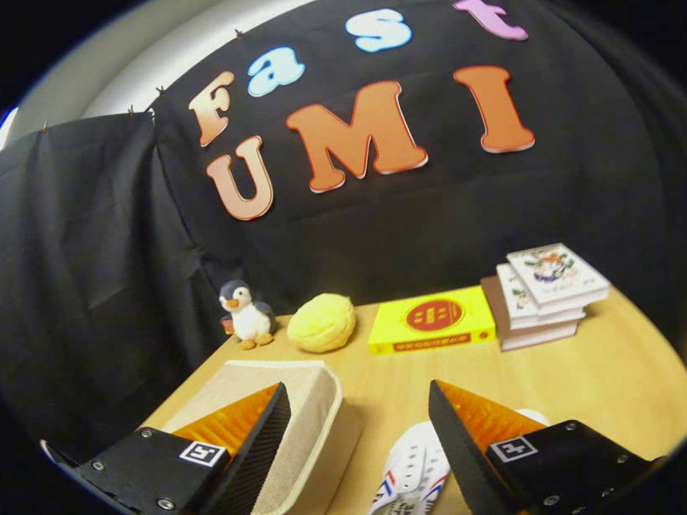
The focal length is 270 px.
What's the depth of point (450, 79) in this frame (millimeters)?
Somewhere near 568 millimeters.
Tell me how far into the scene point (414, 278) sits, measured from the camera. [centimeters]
I'd say 81.6 centimeters.
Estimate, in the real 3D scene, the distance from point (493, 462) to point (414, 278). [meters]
Around 0.782 meters, point to point.
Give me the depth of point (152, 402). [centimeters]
78.5 centimeters, roughly.
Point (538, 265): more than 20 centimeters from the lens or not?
yep
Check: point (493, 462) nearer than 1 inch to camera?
nope
